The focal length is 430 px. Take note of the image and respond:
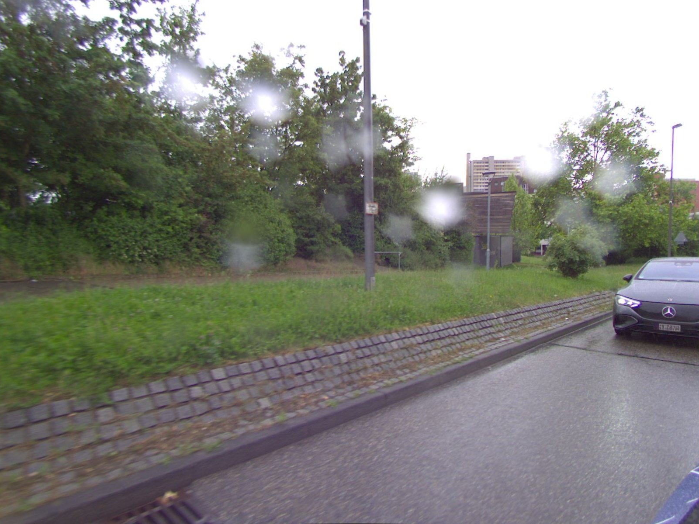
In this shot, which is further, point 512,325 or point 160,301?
point 512,325

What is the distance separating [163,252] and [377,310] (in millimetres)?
7542

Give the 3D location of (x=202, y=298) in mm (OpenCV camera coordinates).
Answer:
(-1849, 438, 5506)

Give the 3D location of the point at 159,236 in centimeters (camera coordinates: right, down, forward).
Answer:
(-497, -65, 1145)

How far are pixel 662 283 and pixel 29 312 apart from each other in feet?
30.1

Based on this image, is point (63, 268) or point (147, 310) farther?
point (63, 268)

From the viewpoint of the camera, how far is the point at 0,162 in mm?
8729

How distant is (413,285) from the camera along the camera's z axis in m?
8.78

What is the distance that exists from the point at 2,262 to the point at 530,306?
10331 millimetres

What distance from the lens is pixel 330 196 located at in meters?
25.0

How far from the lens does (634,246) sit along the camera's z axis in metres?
40.3

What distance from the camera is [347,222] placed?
22.8 meters

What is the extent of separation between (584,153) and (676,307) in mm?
35856

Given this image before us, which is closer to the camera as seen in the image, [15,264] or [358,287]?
[358,287]

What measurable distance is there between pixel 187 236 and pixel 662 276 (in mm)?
11089

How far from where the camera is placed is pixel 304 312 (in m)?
5.16

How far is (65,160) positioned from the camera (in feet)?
37.1

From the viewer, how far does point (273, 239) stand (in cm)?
1432

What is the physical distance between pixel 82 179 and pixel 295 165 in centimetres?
974

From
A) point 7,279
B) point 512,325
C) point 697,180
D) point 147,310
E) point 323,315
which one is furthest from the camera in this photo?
point 697,180

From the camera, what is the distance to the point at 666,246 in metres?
36.1

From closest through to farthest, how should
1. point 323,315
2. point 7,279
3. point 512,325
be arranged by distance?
point 323,315, point 512,325, point 7,279

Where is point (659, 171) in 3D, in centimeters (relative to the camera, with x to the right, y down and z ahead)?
(2853, -797, 3933)
